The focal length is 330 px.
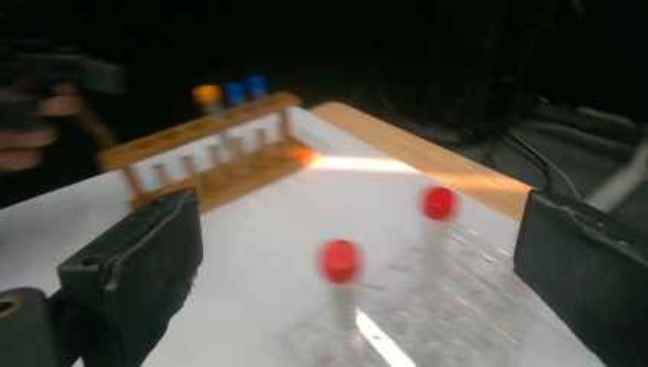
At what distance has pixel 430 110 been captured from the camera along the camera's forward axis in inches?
61.05

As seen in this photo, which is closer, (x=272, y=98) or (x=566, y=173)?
(x=272, y=98)

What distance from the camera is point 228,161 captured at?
0.454 m

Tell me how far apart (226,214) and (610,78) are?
2080 mm

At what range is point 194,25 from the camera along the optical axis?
99.0 centimetres

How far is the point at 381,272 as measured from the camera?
0.309 m

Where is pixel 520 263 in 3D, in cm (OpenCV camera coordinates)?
(5.1, 2.1, 8.5)

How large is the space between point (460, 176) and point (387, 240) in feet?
0.579

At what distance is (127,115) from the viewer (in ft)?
3.196

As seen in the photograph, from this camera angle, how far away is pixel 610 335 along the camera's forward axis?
0.210 ft

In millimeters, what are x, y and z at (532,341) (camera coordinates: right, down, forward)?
(158, 120, 248)

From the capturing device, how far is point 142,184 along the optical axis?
45.7 centimetres

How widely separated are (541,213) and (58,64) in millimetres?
364

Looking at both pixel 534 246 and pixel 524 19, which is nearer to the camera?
pixel 534 246

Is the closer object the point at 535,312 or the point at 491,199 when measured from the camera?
the point at 535,312

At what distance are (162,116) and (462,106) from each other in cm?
120.5

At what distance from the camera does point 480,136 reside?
1.686 m

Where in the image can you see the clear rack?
[427,314]
